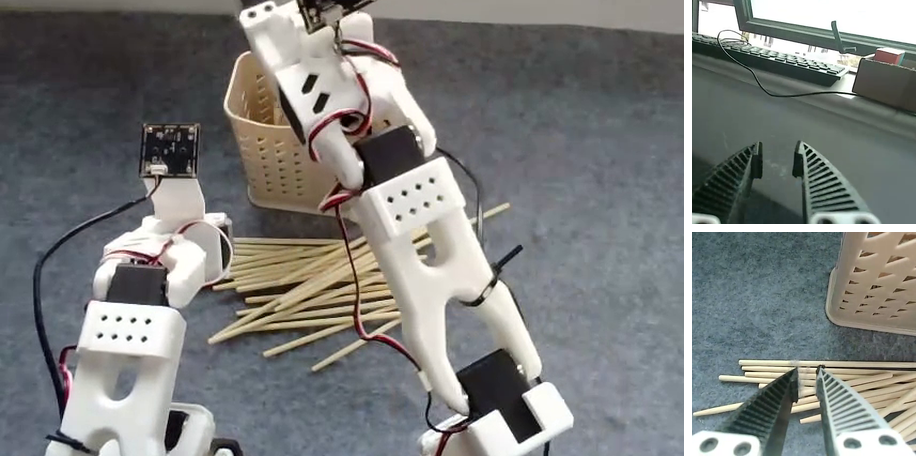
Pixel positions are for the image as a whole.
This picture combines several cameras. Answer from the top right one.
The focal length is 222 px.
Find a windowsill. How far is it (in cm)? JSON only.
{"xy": [869, 113], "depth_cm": 29.3}
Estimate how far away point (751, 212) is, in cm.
43.6
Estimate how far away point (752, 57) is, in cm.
36.5
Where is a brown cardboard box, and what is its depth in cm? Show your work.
Position in the image: (894, 81)
Opposite edges: (889, 104), (900, 65)
Size in pixels = sqrt((900 - 889)**2 + (104 - 65)**2) = 41 px
Real size ~ 5.0 cm
Distance from the camera = focal length * real size / size in pixels = 222 * 5.0 / 41 = 27.1 cm
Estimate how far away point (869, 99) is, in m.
0.30
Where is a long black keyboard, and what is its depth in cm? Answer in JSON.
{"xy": [742, 51], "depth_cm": 37.3}
